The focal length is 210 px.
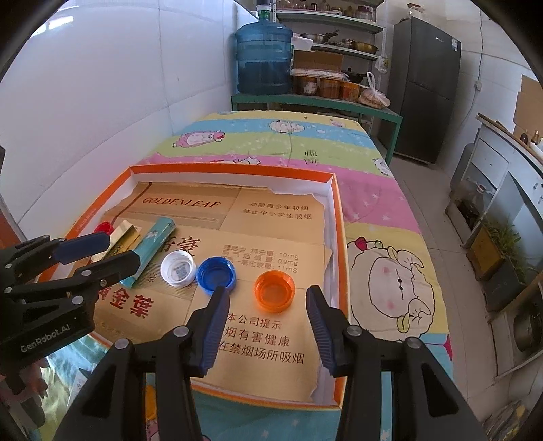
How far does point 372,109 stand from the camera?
0.726 meters

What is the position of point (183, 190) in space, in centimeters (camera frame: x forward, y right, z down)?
(25.8, -11.5, -6.2)

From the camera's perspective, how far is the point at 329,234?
19.8 centimetres

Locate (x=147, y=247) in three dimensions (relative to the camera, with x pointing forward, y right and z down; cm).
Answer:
(17.1, -11.5, 1.0)

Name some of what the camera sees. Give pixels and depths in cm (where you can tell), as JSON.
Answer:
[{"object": "red cap", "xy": [103, 226], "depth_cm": 19.0}, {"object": "blue water jug", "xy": [263, 56]}, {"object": "orange cap", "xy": [274, 291], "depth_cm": 15.7}, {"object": "white cap", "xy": [178, 269], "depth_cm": 16.4}, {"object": "teal lighter", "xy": [156, 246], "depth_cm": 17.9}, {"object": "gold box", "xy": [124, 234], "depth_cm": 17.7}]

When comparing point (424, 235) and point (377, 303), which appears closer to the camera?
point (377, 303)

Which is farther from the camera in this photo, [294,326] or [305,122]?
[305,122]

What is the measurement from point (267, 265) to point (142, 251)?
0.119 meters

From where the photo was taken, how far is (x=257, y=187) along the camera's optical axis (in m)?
0.255

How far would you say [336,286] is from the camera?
14.8 cm

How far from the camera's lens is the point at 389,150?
2.814 ft

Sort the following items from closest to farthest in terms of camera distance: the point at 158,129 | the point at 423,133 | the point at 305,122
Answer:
the point at 158,129 → the point at 305,122 → the point at 423,133

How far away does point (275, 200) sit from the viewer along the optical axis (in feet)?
0.783

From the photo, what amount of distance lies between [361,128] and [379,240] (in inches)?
18.18

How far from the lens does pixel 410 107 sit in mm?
1244

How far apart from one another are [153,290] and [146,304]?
0.046ft

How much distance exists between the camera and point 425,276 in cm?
16.8

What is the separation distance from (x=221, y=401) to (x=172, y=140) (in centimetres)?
50.1
